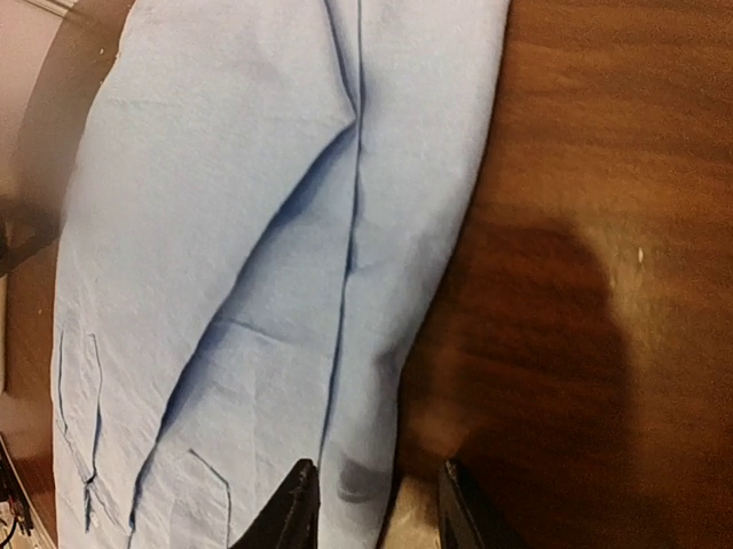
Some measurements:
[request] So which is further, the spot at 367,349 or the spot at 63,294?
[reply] The spot at 63,294
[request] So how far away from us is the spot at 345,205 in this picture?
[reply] 11.1 centimetres
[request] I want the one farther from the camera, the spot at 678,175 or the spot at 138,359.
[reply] The spot at 138,359
